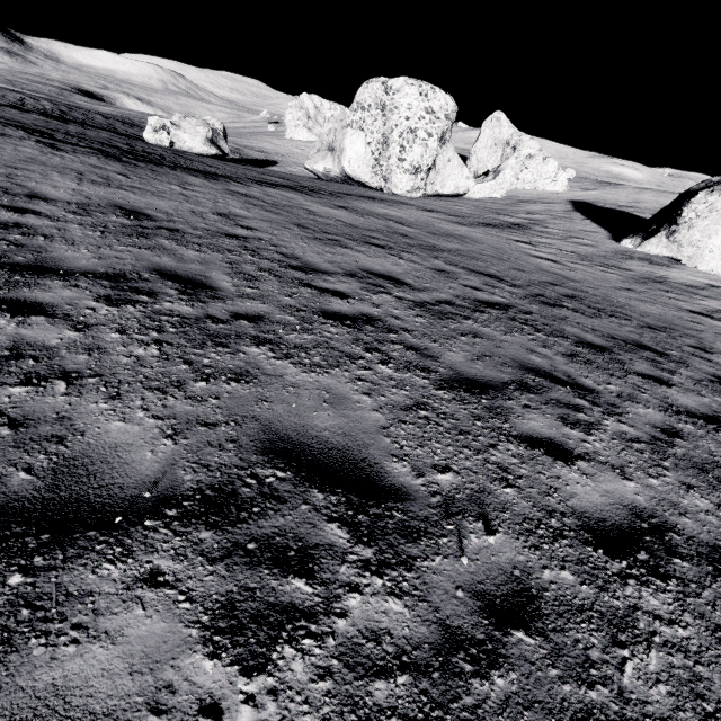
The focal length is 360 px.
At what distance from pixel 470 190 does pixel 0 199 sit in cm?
3546

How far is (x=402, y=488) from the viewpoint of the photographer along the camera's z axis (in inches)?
113

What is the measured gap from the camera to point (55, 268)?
4793mm

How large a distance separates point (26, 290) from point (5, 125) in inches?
687

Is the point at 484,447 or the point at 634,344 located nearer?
the point at 484,447

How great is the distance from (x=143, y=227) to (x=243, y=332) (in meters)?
4.56

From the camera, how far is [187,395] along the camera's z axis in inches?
127

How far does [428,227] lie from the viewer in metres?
16.0

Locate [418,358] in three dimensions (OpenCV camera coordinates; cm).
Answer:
(79, -2, 490)

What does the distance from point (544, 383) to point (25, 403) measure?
5723mm

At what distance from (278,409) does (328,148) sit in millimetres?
33532

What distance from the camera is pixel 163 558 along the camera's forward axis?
203cm

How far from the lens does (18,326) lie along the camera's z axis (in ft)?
11.7

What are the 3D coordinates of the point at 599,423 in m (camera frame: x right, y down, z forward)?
(3.02, 0.79, 4.55)

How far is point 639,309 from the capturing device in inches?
437

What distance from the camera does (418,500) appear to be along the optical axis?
9.17ft

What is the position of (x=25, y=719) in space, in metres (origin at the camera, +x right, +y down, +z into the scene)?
(-1.32, 1.41, 1.42)

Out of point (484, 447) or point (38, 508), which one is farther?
point (484, 447)

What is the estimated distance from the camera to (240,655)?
173 cm

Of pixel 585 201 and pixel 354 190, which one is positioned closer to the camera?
pixel 354 190

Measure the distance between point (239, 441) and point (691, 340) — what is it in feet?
38.1

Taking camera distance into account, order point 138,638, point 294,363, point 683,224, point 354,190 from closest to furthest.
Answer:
point 138,638
point 294,363
point 683,224
point 354,190

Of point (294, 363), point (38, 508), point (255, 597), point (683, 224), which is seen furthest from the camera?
point (683, 224)
